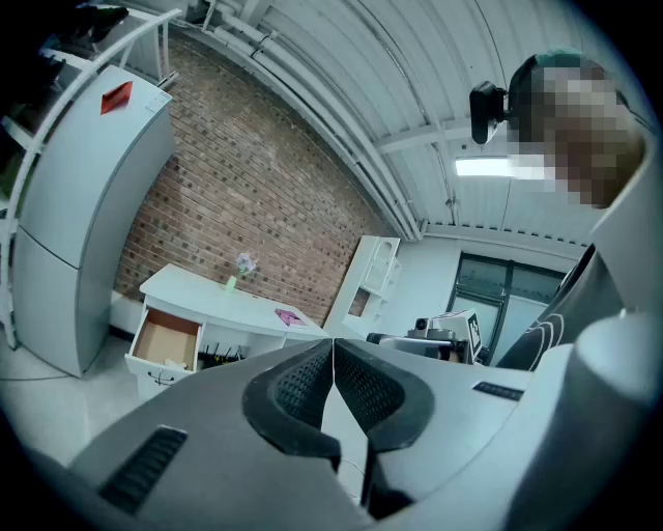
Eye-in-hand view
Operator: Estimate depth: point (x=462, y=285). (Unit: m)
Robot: It's about 2.615 m away.
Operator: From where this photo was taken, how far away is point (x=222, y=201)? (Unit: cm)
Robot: Around 111.6 cm.
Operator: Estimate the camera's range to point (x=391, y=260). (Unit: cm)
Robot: 183.6 cm, roughly.
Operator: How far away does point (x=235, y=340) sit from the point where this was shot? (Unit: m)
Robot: It's 1.243 m away.
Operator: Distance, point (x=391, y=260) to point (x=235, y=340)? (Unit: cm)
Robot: Just about 187.9 cm.
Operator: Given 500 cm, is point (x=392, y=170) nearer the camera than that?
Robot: yes
